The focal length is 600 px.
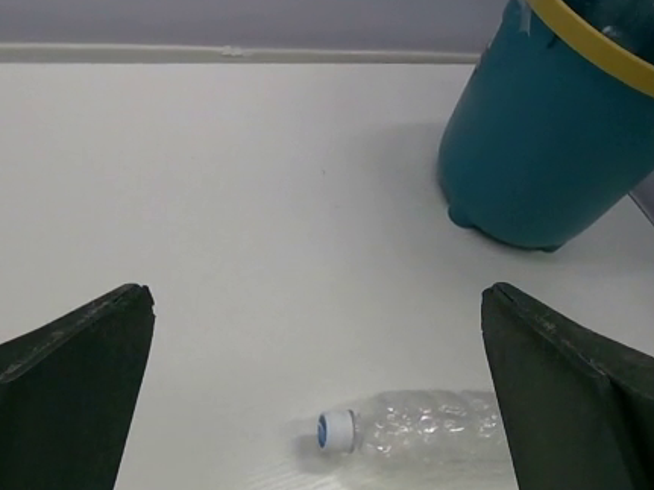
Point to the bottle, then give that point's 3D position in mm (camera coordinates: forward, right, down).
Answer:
[421, 433], at (459, 73, 145)

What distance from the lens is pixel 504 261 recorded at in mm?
669

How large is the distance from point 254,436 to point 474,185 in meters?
0.346

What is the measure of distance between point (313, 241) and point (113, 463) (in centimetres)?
48.0

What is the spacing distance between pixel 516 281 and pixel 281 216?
10.67 inches

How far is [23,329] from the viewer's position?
0.465 m

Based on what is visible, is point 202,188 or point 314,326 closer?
point 314,326

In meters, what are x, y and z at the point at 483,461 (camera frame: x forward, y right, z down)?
(0.506, 0.133, 0.185)

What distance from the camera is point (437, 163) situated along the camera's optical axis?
0.737 meters

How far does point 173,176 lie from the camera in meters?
0.600

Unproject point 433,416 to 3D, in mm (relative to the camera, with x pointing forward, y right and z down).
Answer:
(464, 83, 134)

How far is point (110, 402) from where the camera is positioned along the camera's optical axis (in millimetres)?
125

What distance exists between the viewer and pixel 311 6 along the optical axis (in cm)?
76.5

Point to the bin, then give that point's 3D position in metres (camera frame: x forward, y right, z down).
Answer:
[565, 144], at (0.538, 0.220, -0.092)

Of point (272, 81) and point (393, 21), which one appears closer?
point (272, 81)

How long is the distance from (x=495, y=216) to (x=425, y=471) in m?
0.280

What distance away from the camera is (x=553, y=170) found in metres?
0.564

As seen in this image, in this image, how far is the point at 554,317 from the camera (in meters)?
0.115

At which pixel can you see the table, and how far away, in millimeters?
[155,205], 572 millimeters

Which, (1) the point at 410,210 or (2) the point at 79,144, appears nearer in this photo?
(2) the point at 79,144
